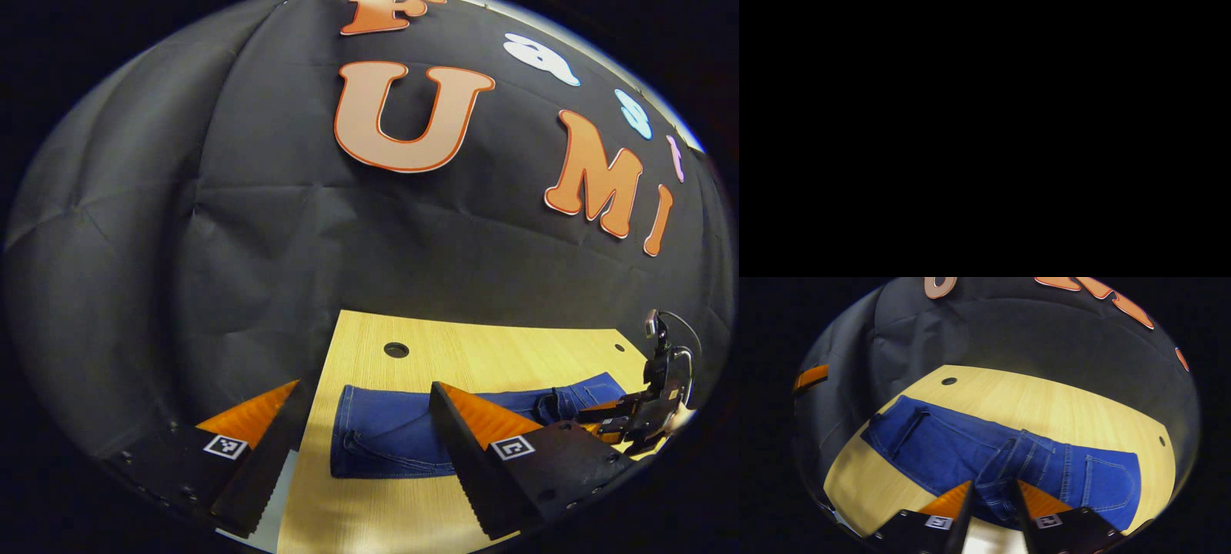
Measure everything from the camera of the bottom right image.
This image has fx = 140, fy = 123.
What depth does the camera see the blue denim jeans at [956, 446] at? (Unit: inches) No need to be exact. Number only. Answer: 9
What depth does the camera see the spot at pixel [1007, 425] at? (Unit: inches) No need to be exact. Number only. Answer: 12
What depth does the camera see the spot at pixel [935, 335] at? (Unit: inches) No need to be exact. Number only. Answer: 19
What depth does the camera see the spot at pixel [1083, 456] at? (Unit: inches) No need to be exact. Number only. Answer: 7
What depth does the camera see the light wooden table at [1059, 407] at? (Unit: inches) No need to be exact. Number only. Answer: 13
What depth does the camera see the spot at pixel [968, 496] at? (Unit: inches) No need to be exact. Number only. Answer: 4
